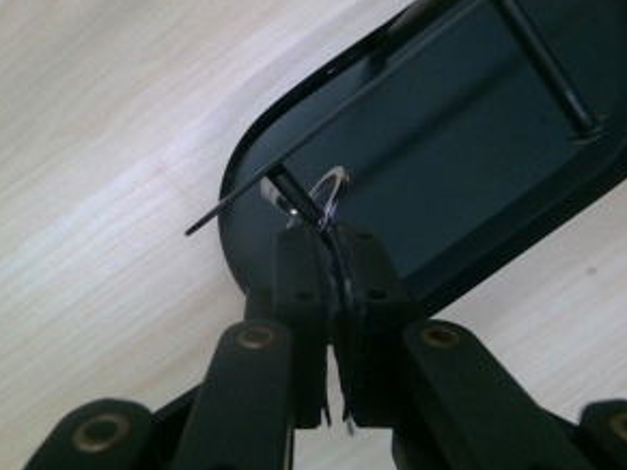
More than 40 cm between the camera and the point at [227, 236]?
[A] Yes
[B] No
B

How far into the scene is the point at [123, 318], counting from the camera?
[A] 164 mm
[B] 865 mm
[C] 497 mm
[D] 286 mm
D

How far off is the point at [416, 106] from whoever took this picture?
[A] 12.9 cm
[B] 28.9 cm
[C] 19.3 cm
B

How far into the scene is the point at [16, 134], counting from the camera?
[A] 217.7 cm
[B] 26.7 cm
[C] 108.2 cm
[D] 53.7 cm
B

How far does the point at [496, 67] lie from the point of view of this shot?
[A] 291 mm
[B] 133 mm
A

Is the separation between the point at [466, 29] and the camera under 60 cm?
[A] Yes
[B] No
A

